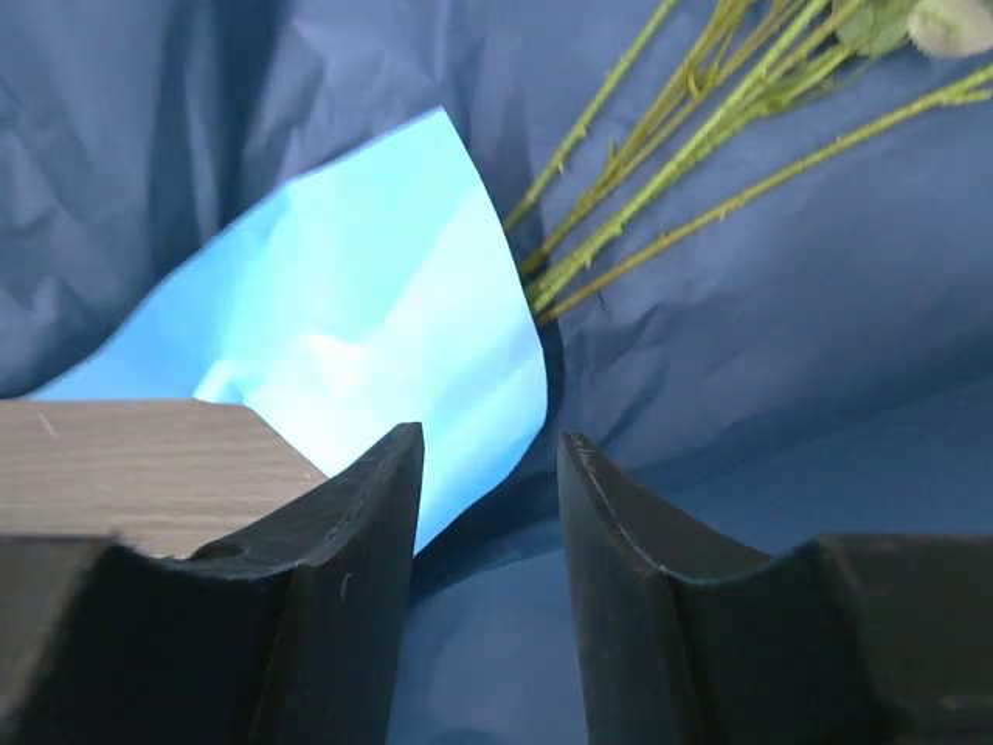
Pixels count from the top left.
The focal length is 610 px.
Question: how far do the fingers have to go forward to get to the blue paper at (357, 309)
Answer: 13.6 centimeters forward.

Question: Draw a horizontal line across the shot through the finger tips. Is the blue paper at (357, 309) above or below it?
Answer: In the shot, the blue paper at (357, 309) is above the finger tips.

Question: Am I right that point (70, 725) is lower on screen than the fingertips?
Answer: Yes.

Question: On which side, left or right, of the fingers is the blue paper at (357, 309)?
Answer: Easy: left.

